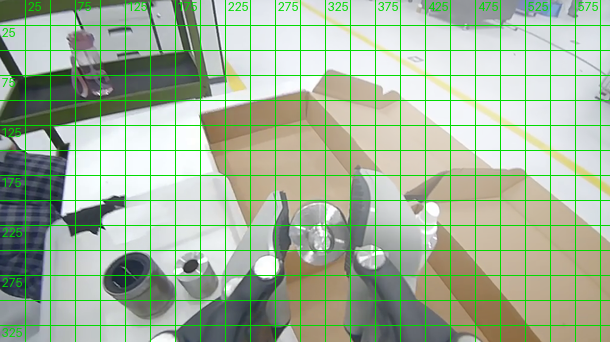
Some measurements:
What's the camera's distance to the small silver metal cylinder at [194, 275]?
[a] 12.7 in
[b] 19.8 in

a

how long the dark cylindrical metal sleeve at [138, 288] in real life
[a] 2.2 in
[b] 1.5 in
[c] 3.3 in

c

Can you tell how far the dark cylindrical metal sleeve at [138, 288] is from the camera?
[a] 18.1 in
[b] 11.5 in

b

